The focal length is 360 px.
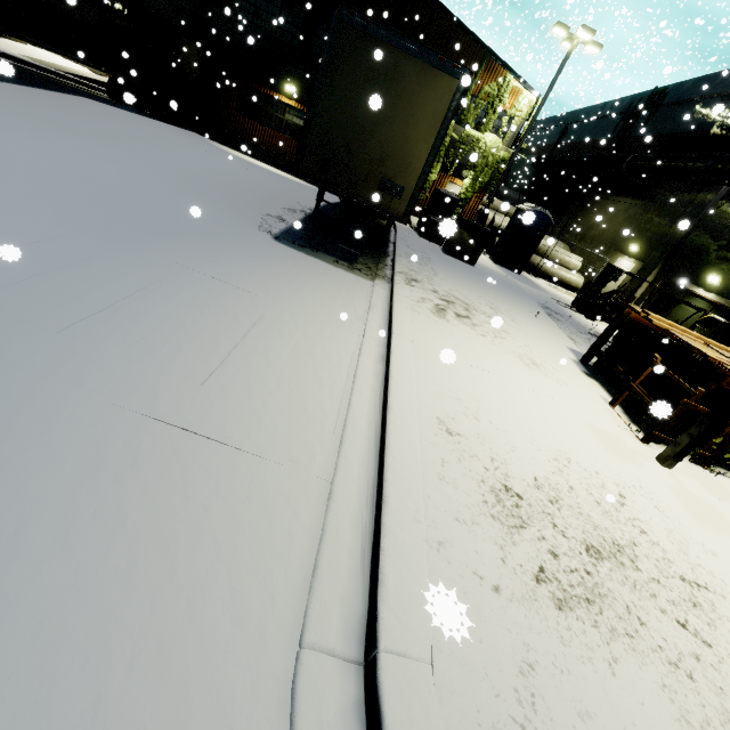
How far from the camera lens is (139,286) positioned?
4613mm

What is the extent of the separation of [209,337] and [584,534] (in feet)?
14.8

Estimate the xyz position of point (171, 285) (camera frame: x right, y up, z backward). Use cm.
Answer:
(-261, 107, -493)

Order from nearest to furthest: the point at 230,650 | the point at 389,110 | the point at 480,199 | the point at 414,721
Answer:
the point at 414,721 < the point at 230,650 < the point at 389,110 < the point at 480,199

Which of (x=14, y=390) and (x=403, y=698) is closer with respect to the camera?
(x=403, y=698)

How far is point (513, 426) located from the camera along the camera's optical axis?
15.8ft

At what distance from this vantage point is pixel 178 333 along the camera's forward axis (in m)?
4.14

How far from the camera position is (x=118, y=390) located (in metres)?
3.17

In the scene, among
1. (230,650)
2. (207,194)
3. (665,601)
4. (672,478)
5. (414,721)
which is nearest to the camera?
(414,721)

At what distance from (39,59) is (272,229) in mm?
17384

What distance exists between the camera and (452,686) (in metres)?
2.06

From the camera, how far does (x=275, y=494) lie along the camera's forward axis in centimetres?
295

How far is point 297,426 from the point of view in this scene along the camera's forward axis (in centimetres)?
367

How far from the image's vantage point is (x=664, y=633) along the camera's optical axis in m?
2.95

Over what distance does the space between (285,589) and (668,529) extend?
446 centimetres

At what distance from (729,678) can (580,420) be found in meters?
3.44

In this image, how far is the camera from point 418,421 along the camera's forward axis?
4.01m

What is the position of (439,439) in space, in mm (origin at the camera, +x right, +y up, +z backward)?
(804, -804, -3926)

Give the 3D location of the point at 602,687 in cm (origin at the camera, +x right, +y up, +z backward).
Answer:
(156, -212, -240)

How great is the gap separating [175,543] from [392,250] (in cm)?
1072

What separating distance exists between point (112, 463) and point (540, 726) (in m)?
3.16

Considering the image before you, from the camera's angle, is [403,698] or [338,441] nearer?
[403,698]

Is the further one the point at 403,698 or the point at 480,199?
the point at 480,199
